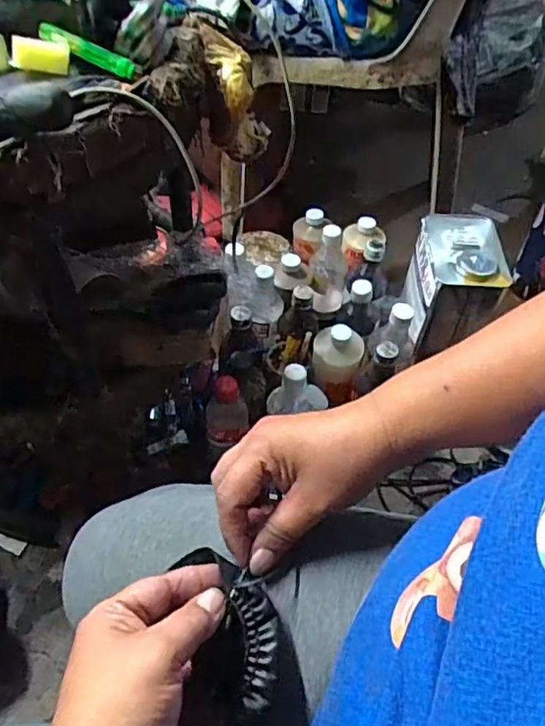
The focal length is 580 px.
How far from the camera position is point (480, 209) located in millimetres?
1273

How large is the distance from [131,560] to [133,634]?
0.090 m

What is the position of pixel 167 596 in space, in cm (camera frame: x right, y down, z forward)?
(-5.7, 12.8, 31.9)

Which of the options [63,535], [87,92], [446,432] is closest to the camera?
[446,432]

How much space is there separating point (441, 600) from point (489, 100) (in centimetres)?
154.3

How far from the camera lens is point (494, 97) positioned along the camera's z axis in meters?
1.464

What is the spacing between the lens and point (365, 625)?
23.6 centimetres

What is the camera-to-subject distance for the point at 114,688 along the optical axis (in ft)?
0.845

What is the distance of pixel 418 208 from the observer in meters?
1.270

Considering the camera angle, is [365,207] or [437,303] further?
[365,207]

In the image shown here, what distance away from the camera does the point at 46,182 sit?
0.388m

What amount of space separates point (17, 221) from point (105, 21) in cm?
19.7

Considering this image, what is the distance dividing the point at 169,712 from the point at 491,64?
1.522 m

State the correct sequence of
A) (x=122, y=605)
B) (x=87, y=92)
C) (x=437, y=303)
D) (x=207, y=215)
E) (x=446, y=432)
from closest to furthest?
(x=122, y=605) → (x=446, y=432) → (x=87, y=92) → (x=437, y=303) → (x=207, y=215)

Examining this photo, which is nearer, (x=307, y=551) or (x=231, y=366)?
(x=307, y=551)

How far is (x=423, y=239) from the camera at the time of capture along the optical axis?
34.60 inches

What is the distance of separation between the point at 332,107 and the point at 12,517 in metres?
1.171

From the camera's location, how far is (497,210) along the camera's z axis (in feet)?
4.205

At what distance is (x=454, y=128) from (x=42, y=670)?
3.317 feet

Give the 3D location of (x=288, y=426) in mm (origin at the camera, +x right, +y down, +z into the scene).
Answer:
(10, 38, 353)

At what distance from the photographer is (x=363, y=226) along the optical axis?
0.990 metres

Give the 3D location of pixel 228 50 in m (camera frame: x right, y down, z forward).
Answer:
(-0.038, -0.269, 0.501)

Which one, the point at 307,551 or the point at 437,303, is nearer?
the point at 307,551
